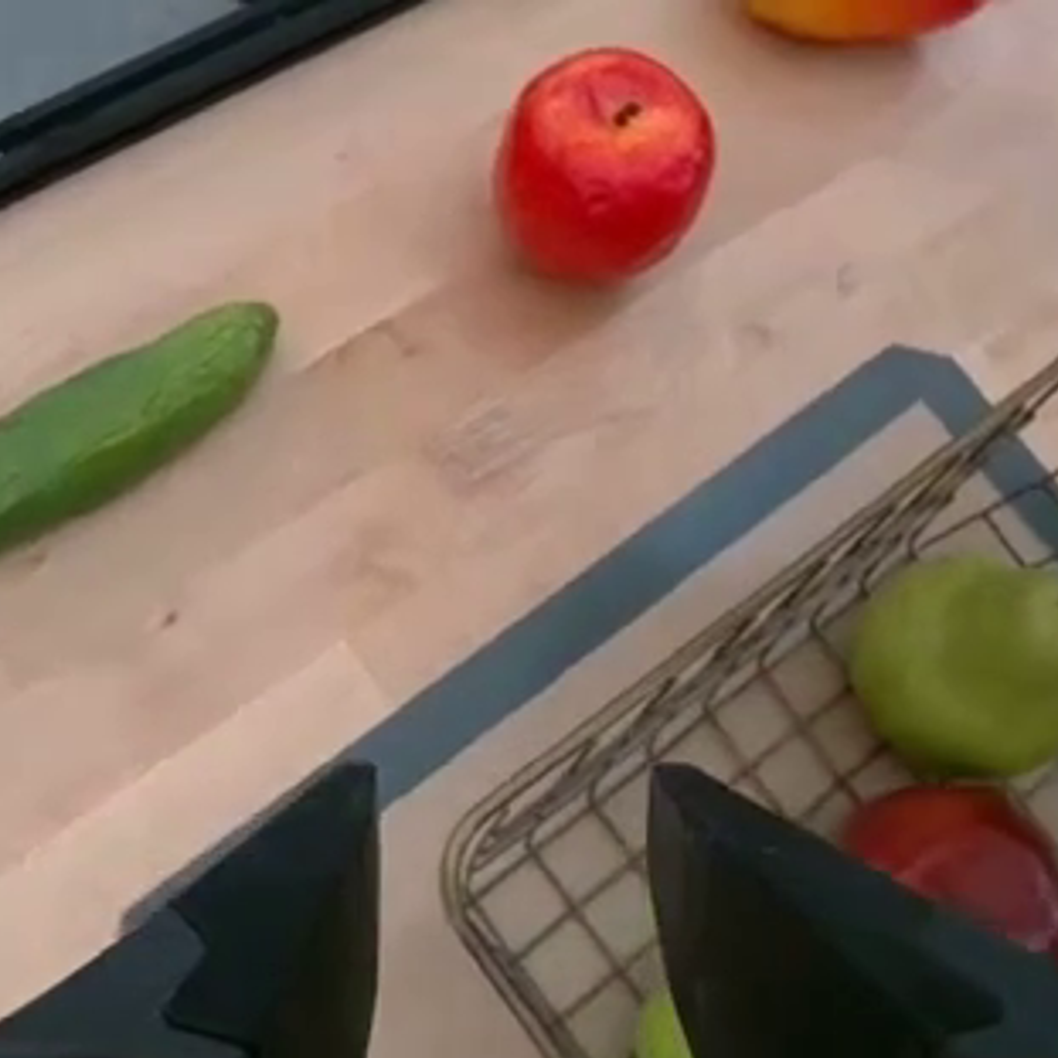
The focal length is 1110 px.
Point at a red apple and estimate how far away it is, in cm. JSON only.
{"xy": [600, 161], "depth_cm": 37.9}
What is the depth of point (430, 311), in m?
0.432
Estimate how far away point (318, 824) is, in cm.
8.8
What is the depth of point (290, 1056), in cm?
6.5
